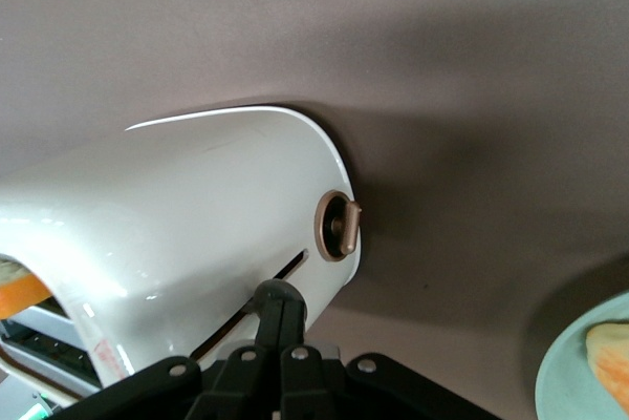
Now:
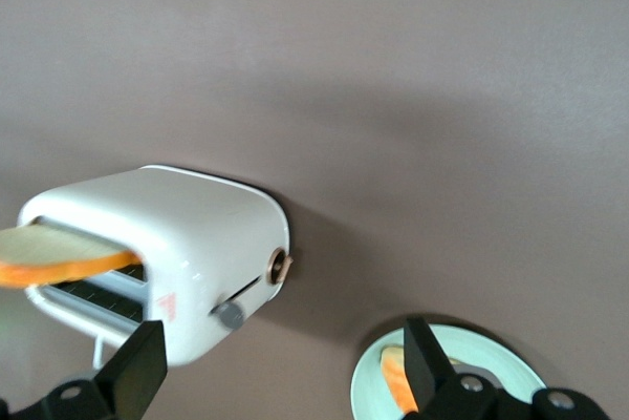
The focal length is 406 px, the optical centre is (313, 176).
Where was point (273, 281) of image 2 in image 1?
[335, 253]
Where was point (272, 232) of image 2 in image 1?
[307, 167]
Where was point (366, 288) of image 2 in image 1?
[518, 223]
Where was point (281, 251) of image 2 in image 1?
[334, 197]
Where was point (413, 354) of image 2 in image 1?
on the gripper
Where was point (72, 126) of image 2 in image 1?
[46, 115]
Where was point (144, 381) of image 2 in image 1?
on the gripper
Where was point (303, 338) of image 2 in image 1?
[423, 330]
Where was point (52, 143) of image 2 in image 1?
[39, 145]
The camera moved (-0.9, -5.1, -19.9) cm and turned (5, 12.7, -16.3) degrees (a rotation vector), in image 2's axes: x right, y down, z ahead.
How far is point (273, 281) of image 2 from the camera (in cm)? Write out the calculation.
In image 1: (335, 253)
Lens distortion: small
With the camera's turn undone = (335, 253) rotated by (-5, -12.7, 16.3) degrees = (216, 282)
Parallax in x = 216 - 273 = -57 px
Pixels from centre = 216 - 313 = -97 px
Depth = (focal length * move right - pixels from centre * move ahead) / parallax = (406 * (-0.9) - (-97) * (-19.9)) / (-57) = (-365.4 - 1930.3) / (-57) = -2295.7 / (-57) = 40.3 cm
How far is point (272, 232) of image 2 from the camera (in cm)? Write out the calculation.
In image 1: (307, 167)
Lens distortion: small
With the camera's turn undone = (307, 167) rotated by (-5, -12.7, 16.3) degrees = (214, 188)
Parallax in x = 214 - 272 = -58 px
Pixels from centre = 214 - 313 = -99 px
Depth = (focal length * move right - pixels from centre * move ahead) / parallax = (406 * (-0.9) - (-99) * (-19.9)) / (-58) = (-365.4 - 1970.1) / (-58) = -2335.5 / (-58) = 40.3 cm
